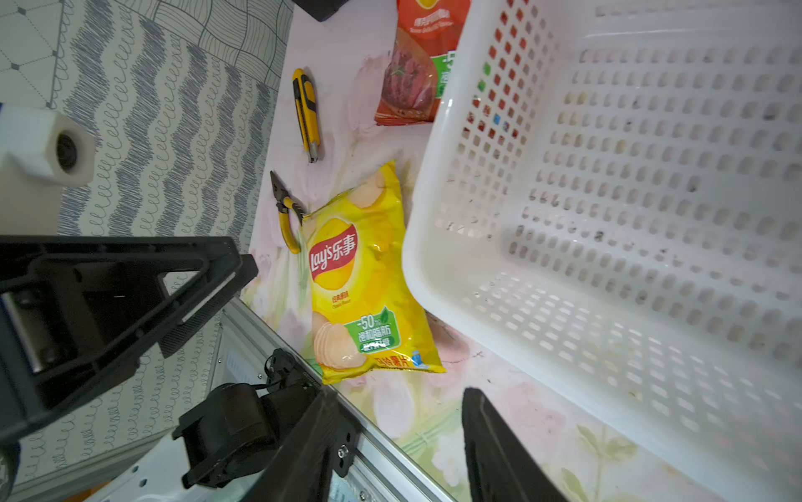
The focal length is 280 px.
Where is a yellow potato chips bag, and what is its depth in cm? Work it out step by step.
Position in the image: (371, 331)
Edge pixels: (339, 194), (381, 367)
Size in the image = sqrt((381 - 339)^2 + (367 - 194)^2) = 178 px
True size: about 18.3 cm
Distance from the camera = focal length * true size / size in the image = 280 * 18.3 / 178 = 28.8 cm
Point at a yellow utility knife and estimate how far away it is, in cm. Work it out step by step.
Position in the image: (302, 84)
Edge pixels: (300, 68), (314, 161)
Size in the image = sqrt((314 - 300)^2 + (161 - 68)^2) = 94 px
True size: about 14.9 cm
Distance from the camera = focal length * true size / size in the image = 280 * 14.9 / 94 = 44.4 cm
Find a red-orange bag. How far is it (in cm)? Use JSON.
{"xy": [430, 19], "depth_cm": 24.3}
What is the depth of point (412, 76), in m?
0.266
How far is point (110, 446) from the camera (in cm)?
51.0
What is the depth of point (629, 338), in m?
0.185
